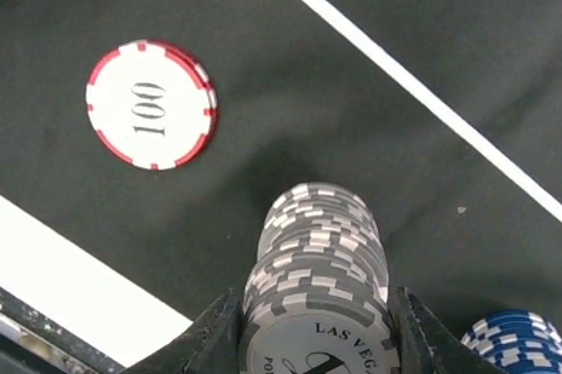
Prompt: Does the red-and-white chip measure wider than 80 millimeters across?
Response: nope

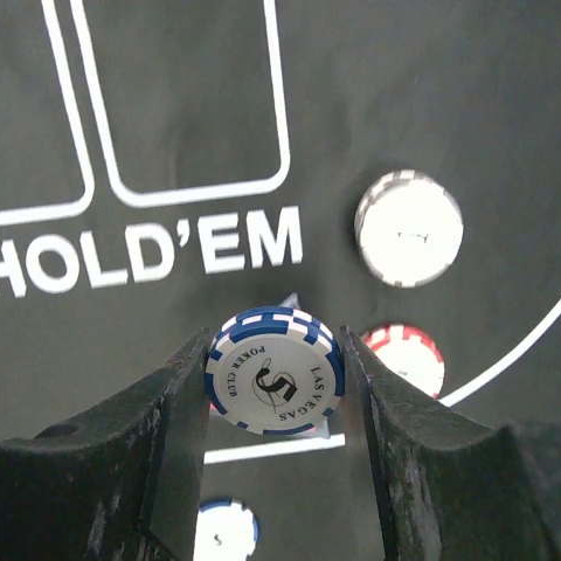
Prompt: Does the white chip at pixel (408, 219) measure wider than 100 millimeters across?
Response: nope

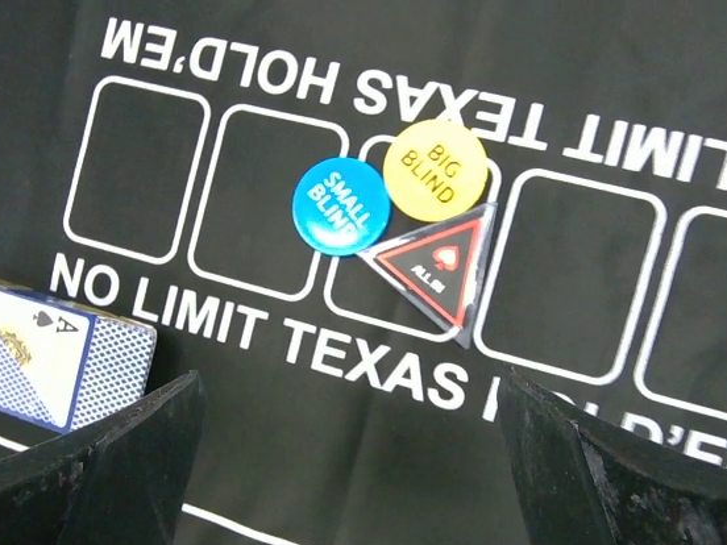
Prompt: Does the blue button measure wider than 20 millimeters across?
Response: yep

